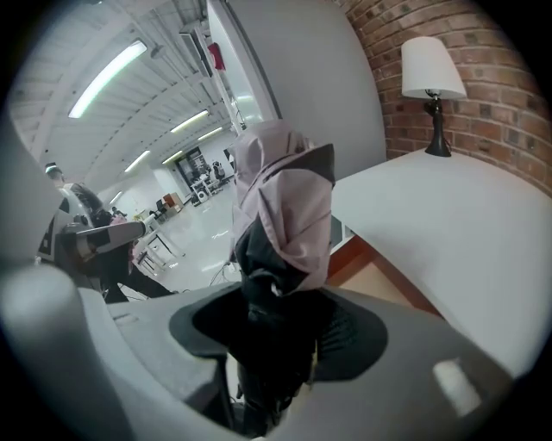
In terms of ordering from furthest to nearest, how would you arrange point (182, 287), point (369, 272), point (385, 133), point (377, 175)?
point (182, 287)
point (385, 133)
point (369, 272)
point (377, 175)

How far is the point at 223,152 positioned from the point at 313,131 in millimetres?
4884

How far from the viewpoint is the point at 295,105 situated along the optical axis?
0.320m

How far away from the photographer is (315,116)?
0.349 m

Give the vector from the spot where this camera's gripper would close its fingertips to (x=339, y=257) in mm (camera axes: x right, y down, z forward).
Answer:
(177, 47, 230)

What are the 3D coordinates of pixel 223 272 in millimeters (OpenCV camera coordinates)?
(-568, 543, 1265)

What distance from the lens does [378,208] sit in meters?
0.176

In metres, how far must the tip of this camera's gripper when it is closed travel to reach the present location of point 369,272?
0.349

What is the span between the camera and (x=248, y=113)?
42.5 centimetres

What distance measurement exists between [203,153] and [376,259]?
5.360 meters

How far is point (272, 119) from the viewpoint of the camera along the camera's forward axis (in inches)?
12.73

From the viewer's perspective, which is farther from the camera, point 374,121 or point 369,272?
point 374,121

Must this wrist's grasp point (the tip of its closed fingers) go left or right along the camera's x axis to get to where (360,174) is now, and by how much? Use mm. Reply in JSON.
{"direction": "right", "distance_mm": 214}

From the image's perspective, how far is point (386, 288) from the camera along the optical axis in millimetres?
258

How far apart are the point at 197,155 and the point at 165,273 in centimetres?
411.9

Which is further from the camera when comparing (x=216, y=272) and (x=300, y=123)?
(x=216, y=272)

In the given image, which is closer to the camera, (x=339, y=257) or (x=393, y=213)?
(x=393, y=213)

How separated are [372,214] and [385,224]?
0.028m

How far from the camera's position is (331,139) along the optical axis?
1.301 feet

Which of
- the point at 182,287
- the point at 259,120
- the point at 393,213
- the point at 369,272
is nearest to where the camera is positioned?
the point at 393,213

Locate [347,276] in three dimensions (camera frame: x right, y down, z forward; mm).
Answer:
(207, 165, 349)

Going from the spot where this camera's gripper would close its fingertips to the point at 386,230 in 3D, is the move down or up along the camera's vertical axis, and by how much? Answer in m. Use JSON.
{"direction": "up", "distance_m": 0.041}

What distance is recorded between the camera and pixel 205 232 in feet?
7.246

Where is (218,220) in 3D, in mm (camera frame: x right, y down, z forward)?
(-1149, -2, 2406)

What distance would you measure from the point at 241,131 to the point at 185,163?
15.436 feet

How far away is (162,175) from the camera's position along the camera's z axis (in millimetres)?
3769

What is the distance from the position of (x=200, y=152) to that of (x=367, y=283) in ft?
17.776
